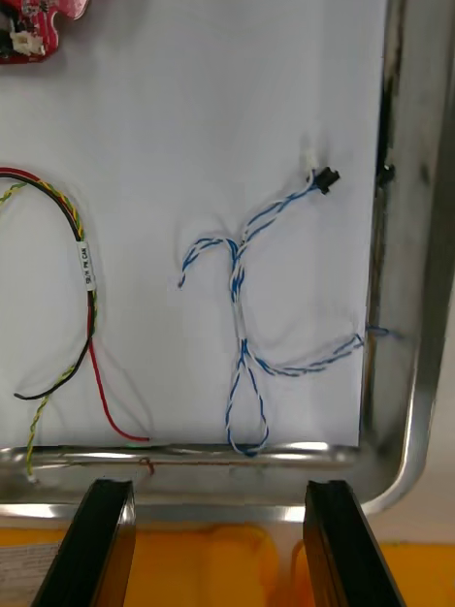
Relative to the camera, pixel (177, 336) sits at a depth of 19.6 cm.
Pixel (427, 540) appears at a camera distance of 24.3 cm.
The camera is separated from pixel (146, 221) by 17.7 cm.
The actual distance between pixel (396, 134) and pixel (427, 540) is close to 24.4 cm.
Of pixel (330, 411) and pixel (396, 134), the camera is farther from pixel (330, 411).
